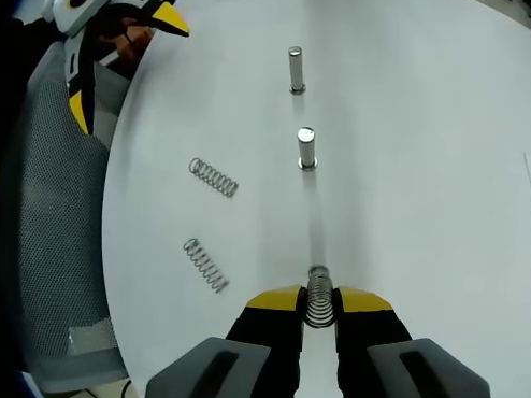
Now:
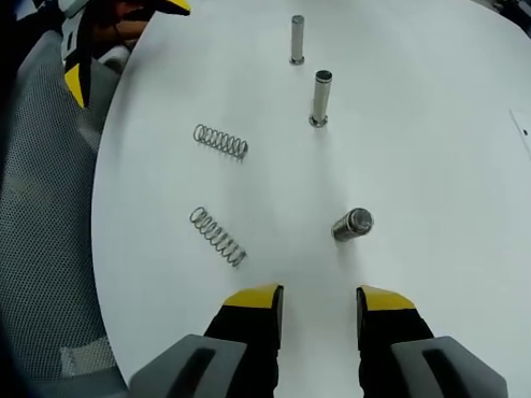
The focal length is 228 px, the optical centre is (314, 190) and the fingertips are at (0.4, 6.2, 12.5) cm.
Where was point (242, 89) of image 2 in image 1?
[239, 119]
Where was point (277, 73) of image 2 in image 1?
[277, 102]
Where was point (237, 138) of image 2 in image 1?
[227, 177]
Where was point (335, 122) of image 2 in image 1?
[327, 160]
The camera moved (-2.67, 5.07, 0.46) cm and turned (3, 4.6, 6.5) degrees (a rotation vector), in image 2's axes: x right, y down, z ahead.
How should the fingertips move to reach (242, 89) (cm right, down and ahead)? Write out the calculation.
Match in image 1: (239, 119)
Lens distortion: too large to triangulate
Depth ≈ 20.8 cm
Right of the camera ≈ -7.3 cm
Down from the camera ≈ -10.2 cm
From the fingertips = (right, down, depth) − fingertips = (-7.3, -10.2, 20.8) − (0.4, 6.2, 12.5) = (-7.7, -16.4, 8.3) cm
Between the fingers? no
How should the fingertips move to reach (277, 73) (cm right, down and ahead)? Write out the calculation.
Match in image 1: (277, 102)
Lens distortion: too large to triangulate
Depth ≈ 21.7 cm
Right of the camera ≈ -3.9 cm
Down from the camera ≈ -12.3 cm
From the fingertips = (right, down, depth) − fingertips = (-3.9, -12.3, 21.7) − (0.4, 6.2, 12.5) = (-4.3, -18.5, 9.2) cm
Between the fingers? no
